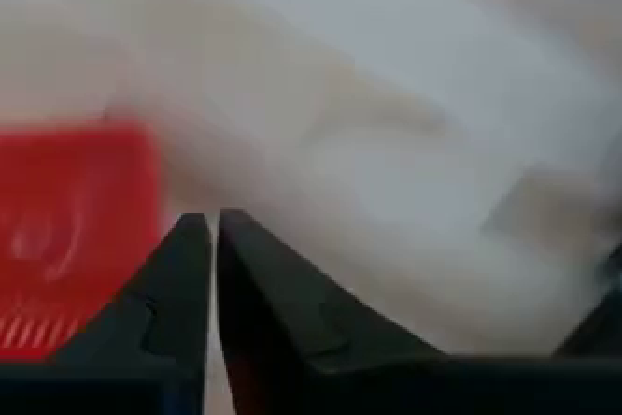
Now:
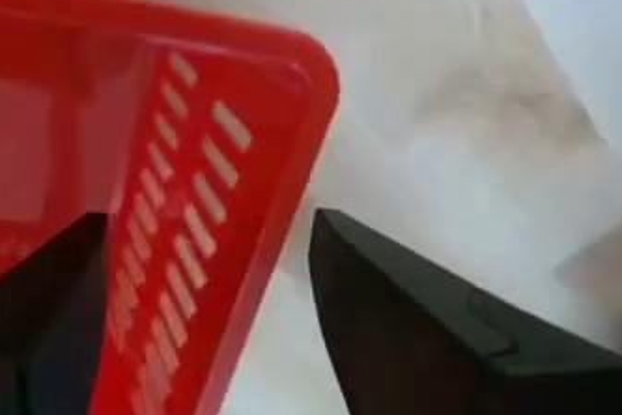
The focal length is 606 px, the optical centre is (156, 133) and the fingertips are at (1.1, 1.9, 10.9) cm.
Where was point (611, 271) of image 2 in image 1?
[542, 220]
